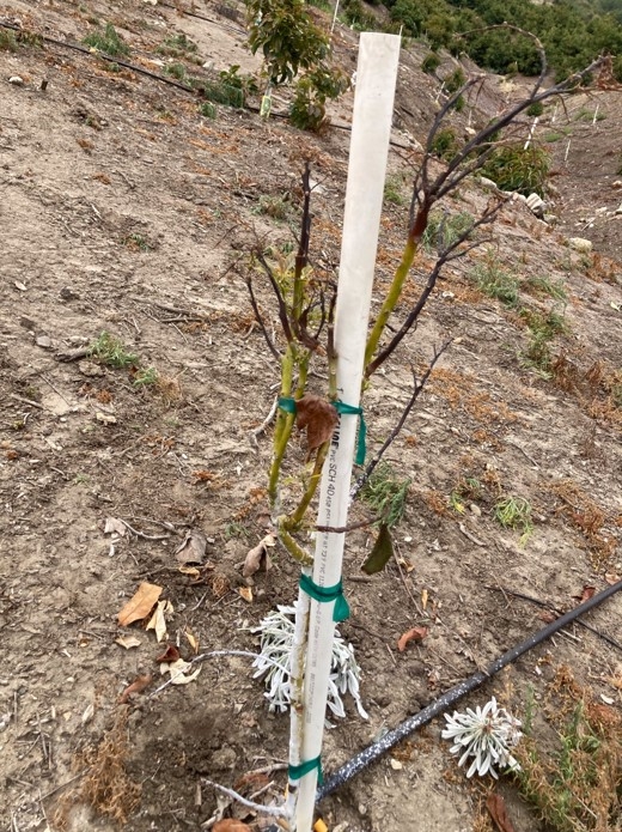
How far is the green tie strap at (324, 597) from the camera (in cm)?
127.8
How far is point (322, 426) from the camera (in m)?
1.14
